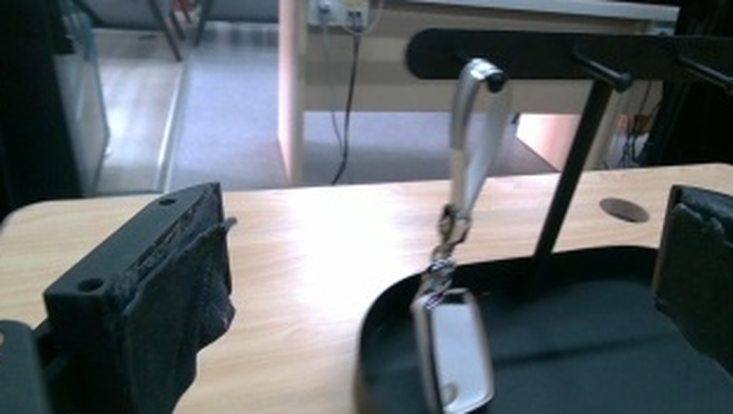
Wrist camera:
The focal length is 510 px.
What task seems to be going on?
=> The gripper seems to be either taking a keychain off a hook on a black stand or has just hung it there.
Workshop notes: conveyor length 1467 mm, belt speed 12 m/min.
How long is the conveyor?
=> The conveyor is 1467 mm long according to the notes.
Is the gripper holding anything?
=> No, its jaws are open and empty.
Straight-line distance, the key fob @ (455, 352) to the surface at (535, 90) (metres)?
=> 1.58 m.
Tell me if the surface at (59, 94) is farther away than the key fob @ (455, 352). (yes/no)
=> Yes.
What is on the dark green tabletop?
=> The tabletop is light wood, not dark green.
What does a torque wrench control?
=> How tightly a fastener is turned.
Not the pixel distance, the real one: how far is the surface at (502, 197) from the surface at (364, 17) (metres)?
=> 1.10 m.
